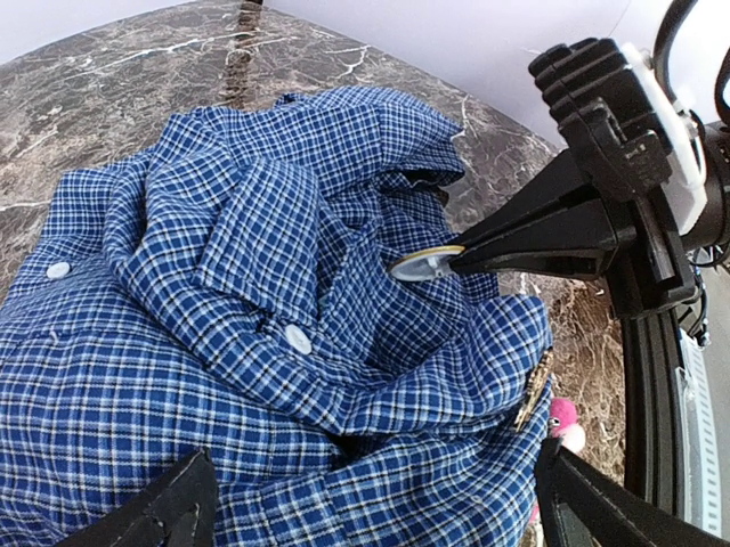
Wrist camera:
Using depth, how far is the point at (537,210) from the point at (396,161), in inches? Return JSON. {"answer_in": 4.4}
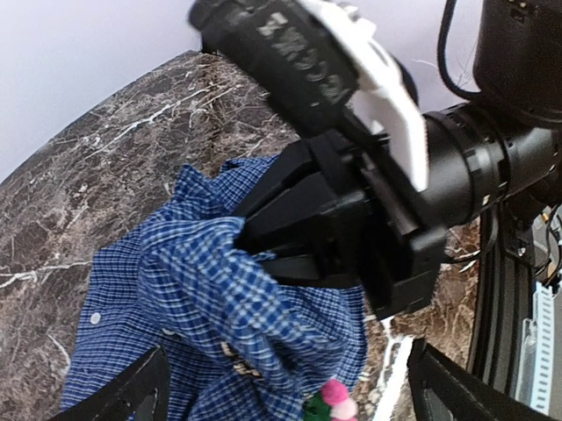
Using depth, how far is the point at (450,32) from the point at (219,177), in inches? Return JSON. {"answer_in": 19.6}
